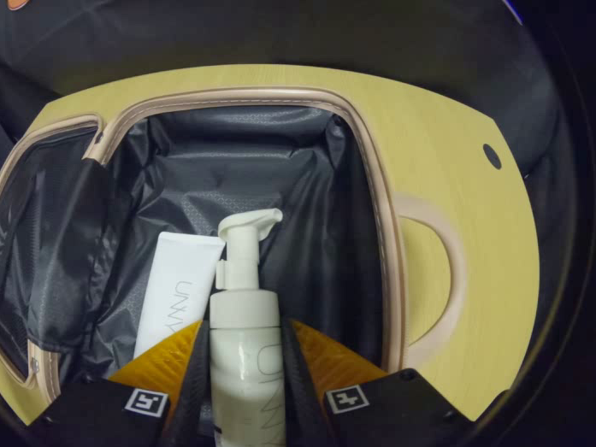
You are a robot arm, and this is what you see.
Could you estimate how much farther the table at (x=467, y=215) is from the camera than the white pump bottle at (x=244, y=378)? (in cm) 17.4 centimeters
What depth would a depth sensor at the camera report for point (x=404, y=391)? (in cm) 6.8 centimeters
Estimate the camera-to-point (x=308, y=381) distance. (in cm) 8.4 centimeters
